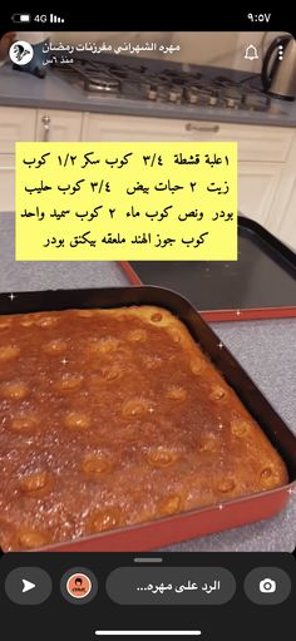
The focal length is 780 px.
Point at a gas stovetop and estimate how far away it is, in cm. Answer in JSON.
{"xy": [162, 84], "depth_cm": 297.6}
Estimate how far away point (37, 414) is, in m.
1.528
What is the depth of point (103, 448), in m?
1.506
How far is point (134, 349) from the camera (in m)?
1.637
